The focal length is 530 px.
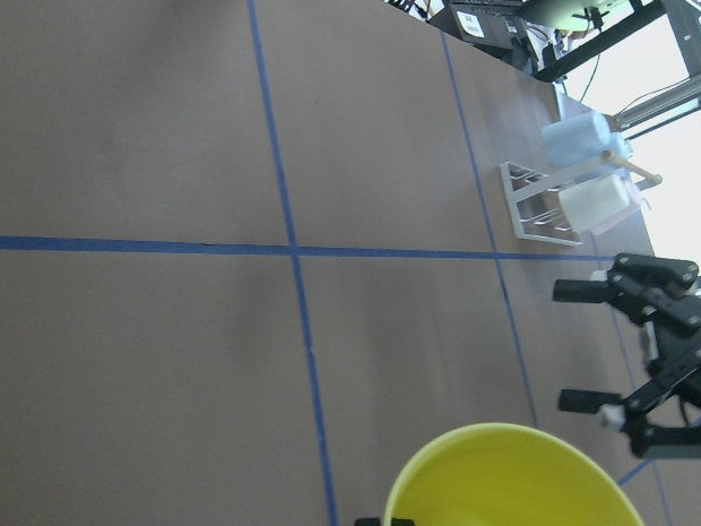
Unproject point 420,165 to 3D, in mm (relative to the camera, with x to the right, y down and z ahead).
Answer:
(97, -136, 737)

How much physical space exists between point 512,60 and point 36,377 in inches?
47.24

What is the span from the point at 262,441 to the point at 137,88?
32.9 cm

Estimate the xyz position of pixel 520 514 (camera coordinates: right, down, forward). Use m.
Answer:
(0.070, 0.103, 0.214)

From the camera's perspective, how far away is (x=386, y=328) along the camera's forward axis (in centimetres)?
59.6

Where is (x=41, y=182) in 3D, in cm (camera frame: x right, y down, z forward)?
(-22.9, -6.0, 38.8)

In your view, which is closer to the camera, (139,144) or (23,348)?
(23,348)

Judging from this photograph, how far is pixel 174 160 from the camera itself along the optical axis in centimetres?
47.1

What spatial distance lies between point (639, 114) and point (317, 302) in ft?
4.106

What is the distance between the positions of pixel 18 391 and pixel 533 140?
0.956 metres

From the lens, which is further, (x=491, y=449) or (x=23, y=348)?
(x=23, y=348)

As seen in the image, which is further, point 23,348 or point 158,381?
point 158,381

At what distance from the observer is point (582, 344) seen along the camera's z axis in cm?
93.2

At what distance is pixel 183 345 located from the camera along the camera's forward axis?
1.400 ft

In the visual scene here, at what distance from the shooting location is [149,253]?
43.0 cm

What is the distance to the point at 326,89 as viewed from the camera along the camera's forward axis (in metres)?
0.646

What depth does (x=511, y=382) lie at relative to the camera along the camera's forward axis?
741mm

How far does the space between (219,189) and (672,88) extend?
131.5 centimetres

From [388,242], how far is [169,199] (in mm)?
278

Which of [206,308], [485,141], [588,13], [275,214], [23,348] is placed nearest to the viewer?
[23,348]

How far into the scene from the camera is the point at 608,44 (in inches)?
47.55

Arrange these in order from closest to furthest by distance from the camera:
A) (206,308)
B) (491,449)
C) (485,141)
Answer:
1. (491,449)
2. (206,308)
3. (485,141)

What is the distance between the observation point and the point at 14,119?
15.27 inches
